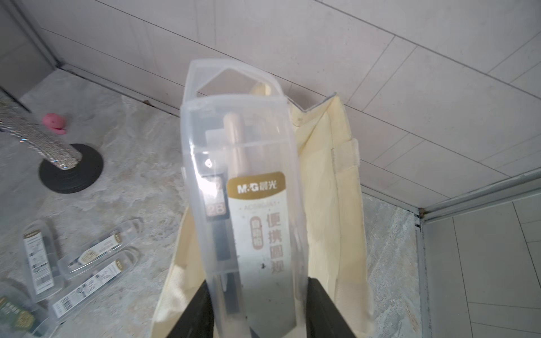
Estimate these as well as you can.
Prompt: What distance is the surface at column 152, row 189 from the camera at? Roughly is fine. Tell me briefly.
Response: Depth: 457 millimeters.

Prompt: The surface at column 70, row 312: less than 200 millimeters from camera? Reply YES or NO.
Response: NO.

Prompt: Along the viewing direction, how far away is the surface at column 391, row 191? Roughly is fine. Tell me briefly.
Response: Maybe 572 millimeters.

